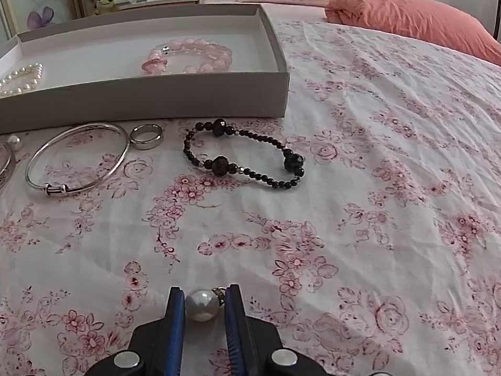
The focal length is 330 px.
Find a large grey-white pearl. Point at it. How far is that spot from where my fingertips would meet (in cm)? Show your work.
Where the fingertips would meet: at (207, 304), depth ≈ 12.9 cm
Large grey-white pearl: at (201, 304), depth ≈ 12.0 cm
Ahead = object depth − fingertip depth = 12.0 − 12.9 = -0.9 cm
Right of the fingertips ≈ -0.2 cm
Down from the fingertips ≈ -0.3 cm
Straight-line distance = √(ahead² + right² + down²) = √((-0.9)² + (-0.2)² + (-0.3)²) = 1.0 cm
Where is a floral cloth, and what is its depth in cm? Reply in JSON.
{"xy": [446, 245], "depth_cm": 13.6}
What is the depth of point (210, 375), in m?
0.110
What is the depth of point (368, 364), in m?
0.105
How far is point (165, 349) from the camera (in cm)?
7.8
